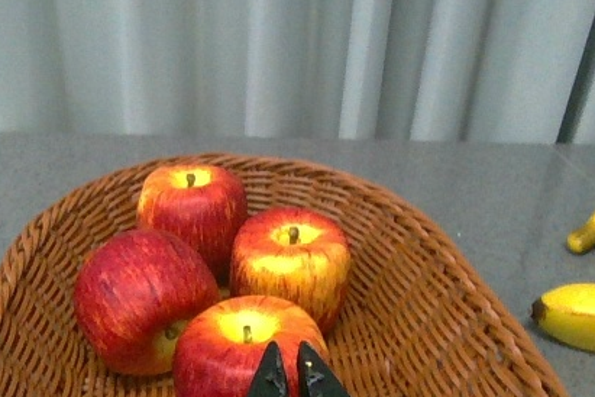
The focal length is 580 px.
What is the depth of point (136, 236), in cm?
28.7
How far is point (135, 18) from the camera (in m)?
0.578
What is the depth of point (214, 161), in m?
0.407
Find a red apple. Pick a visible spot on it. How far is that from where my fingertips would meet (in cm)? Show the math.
Where the fingertips would meet: pixel (274, 350), depth ≈ 10.2 cm
Red apple: pixel (290, 255), depth ≈ 28.9 cm
Forward = object depth - fingertip depth = 28.9 - 10.2 = 18.7 cm
Right of the fingertips ≈ 2.4 cm
Down from the fingertips ≈ -0.8 cm
Distance = √(forward² + right² + down²) = √(18.7² + 2.4² + (-0.8)²) = 18.9 cm
